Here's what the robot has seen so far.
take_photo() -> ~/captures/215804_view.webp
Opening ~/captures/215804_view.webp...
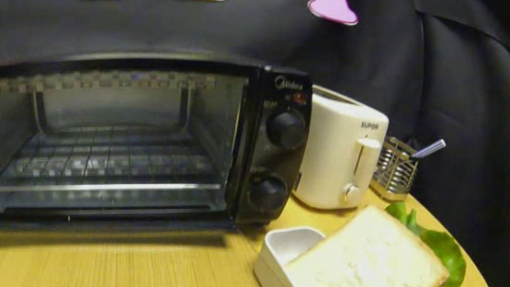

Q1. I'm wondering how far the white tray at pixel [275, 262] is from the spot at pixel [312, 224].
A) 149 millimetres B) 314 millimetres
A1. A)

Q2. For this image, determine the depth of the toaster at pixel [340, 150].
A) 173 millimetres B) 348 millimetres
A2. B)

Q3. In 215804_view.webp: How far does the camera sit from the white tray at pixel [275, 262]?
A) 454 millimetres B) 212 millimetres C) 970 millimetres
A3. B)

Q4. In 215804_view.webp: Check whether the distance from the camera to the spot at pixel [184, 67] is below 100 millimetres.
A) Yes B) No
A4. B)

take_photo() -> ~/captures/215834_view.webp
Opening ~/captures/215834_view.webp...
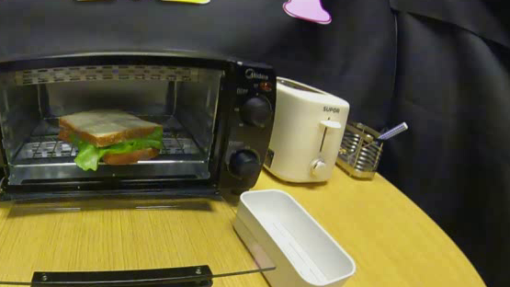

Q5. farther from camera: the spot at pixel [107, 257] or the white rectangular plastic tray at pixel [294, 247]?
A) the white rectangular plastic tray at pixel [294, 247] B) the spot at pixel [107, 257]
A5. A)

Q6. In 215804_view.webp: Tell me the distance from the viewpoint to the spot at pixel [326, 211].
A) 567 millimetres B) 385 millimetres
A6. B)

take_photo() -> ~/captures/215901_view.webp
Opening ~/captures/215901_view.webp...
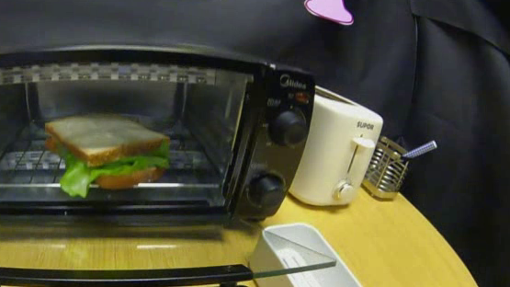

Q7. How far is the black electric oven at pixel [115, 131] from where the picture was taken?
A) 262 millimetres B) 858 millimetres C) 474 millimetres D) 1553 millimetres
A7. A)

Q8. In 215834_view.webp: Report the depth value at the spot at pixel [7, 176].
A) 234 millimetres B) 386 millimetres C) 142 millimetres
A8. A)

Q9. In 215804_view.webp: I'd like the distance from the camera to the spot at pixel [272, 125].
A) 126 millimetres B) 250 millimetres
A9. B)

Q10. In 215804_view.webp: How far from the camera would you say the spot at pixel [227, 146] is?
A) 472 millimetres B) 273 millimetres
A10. B)

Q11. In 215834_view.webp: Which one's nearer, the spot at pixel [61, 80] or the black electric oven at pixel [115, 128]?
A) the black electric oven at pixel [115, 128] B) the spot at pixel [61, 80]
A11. B)

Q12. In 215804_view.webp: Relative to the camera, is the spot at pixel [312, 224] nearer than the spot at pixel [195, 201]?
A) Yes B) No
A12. B)

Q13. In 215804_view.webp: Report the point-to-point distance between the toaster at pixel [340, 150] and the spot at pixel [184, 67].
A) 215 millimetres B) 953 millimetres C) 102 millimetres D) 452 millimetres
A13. A)

